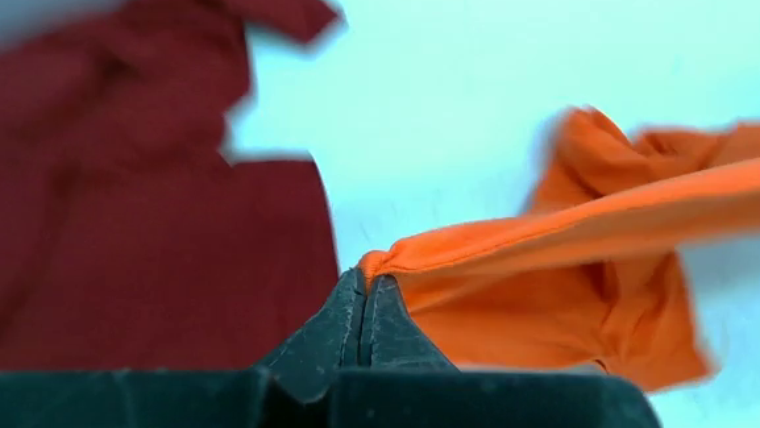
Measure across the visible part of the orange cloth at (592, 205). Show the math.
Real size ≈ 21.9 cm
Edge pixels: (582, 362), (599, 112)
Size in the image = √((599 - 582)² + (362 - 112)²) = 251 px
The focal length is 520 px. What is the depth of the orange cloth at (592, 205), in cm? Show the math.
Distance = focal length × real size / size in the image = 520 × 21.9 / 251 = 45.4 cm
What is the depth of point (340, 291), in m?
0.127
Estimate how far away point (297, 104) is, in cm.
47.0
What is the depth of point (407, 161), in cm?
46.2
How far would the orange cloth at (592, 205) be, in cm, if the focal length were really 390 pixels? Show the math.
Distance = focal length × real size / size in the image = 390 × 21.9 / 251 = 34.0 cm
